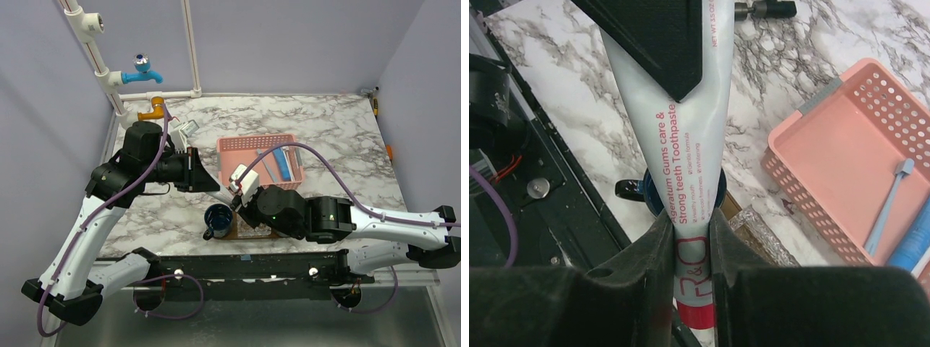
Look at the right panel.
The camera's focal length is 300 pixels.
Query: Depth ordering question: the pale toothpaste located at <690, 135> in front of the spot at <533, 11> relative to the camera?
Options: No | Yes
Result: Yes
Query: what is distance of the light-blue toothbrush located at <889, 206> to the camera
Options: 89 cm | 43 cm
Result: 43 cm
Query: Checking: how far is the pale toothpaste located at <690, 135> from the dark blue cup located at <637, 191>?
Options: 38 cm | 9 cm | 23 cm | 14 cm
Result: 23 cm
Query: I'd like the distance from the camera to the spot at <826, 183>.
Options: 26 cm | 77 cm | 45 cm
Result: 45 cm
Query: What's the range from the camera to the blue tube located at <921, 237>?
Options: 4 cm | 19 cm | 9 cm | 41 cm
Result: 41 cm
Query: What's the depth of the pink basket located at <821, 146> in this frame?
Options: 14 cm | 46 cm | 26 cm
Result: 46 cm
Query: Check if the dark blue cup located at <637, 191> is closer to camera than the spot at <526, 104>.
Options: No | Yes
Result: Yes
